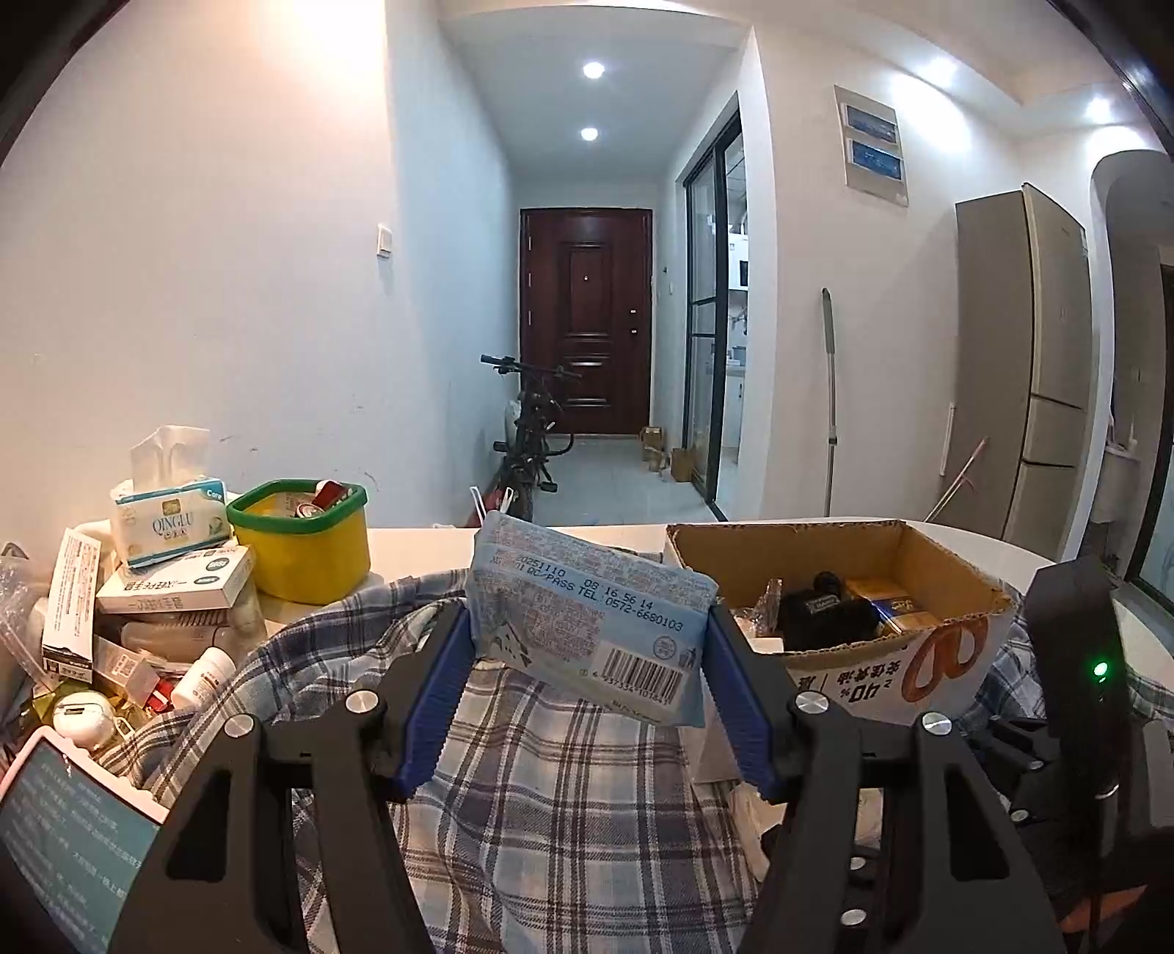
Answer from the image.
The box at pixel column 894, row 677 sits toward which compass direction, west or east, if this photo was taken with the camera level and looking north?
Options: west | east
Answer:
east
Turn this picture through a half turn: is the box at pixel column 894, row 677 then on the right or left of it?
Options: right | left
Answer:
left
